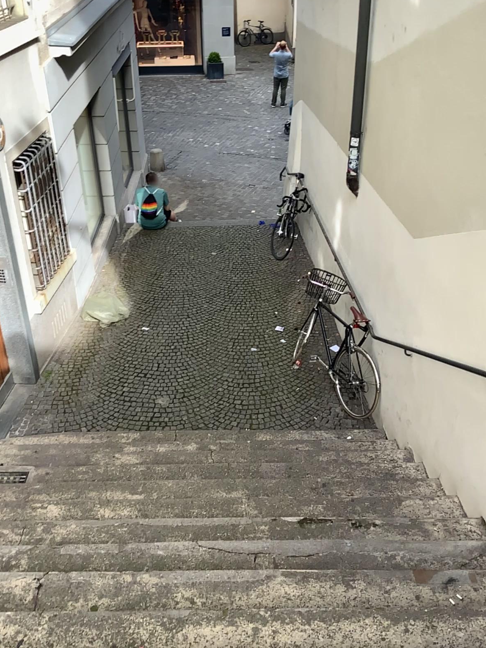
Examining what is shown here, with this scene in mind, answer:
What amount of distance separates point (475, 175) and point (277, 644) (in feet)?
8.70

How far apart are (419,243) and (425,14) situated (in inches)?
60.3

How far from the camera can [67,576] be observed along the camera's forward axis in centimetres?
303

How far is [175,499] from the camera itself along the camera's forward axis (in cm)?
410

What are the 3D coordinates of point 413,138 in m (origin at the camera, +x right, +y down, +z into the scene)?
(1.24, -1.35, 4.72)

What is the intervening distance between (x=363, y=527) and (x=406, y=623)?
99cm

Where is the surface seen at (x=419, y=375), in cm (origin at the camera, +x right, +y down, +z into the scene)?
(127, 37, 474)

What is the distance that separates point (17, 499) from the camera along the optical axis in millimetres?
4080

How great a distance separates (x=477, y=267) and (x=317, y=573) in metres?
1.90

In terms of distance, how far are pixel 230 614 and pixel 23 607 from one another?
85 centimetres

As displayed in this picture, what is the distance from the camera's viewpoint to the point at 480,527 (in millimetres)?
3677

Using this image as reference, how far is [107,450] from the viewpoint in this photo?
503cm

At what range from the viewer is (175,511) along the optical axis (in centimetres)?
391

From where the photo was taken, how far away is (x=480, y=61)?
11.5ft

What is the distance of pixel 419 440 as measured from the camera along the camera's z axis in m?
4.81

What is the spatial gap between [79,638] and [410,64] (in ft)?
13.6

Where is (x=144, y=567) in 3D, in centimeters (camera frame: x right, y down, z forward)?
(-47, 115, 316)

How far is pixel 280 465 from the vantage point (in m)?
4.72
